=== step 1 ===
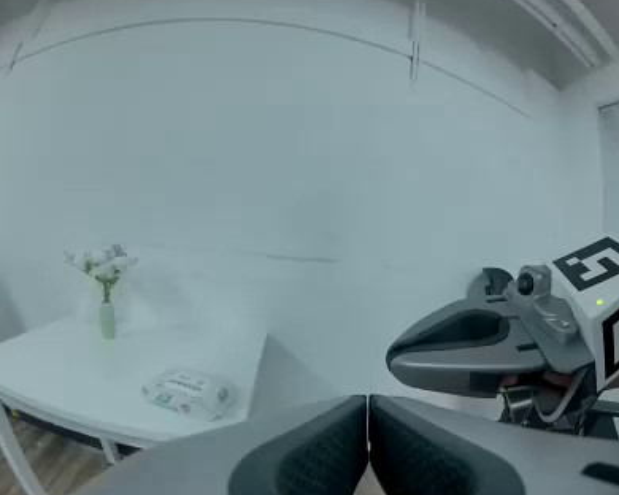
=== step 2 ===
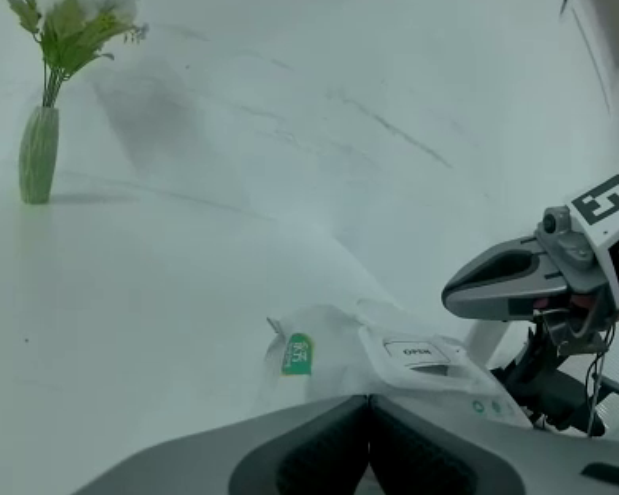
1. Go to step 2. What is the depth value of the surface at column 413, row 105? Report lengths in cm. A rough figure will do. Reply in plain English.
The camera is 61cm from the surface at column 413, row 105.
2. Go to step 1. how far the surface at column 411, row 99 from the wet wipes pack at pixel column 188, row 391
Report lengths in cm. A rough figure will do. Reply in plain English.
I'd say 162cm.
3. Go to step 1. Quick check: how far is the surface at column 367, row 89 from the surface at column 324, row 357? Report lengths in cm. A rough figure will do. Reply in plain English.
About 142cm apart.
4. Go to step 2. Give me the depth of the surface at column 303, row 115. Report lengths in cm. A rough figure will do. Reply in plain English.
I'd say 55cm.
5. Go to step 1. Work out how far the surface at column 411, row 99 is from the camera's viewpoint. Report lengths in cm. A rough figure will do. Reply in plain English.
Looks like 120cm.
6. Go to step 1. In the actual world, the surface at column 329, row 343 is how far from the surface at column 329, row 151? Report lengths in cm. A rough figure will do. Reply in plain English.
Roughly 94cm.
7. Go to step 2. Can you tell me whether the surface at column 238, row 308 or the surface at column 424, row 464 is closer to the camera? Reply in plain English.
The surface at column 424, row 464.
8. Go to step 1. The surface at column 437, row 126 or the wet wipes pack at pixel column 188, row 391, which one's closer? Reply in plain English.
The wet wipes pack at pixel column 188, row 391 is nearer.
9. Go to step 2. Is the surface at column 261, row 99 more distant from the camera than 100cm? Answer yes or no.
No
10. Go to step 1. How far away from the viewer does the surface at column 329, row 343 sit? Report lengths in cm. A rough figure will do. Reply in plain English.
I'd estimate 112cm.
